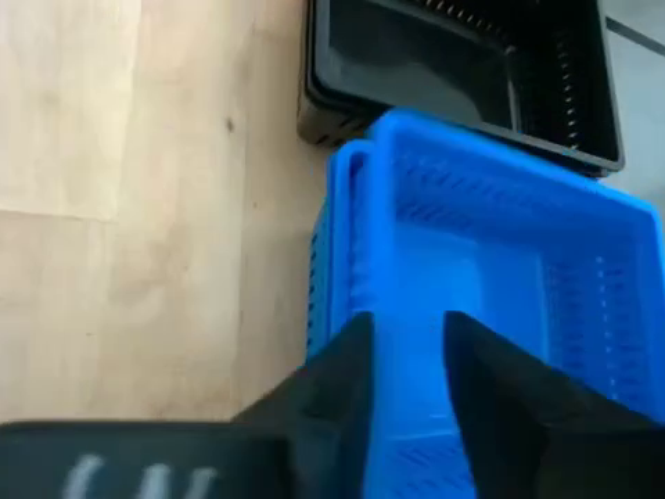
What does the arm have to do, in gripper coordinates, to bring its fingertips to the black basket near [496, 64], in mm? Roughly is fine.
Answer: right by 67 / up by 67 / forward by 197
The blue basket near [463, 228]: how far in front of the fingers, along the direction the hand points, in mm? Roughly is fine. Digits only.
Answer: 99
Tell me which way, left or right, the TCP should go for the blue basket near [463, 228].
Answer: right
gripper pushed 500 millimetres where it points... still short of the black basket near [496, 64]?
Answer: no
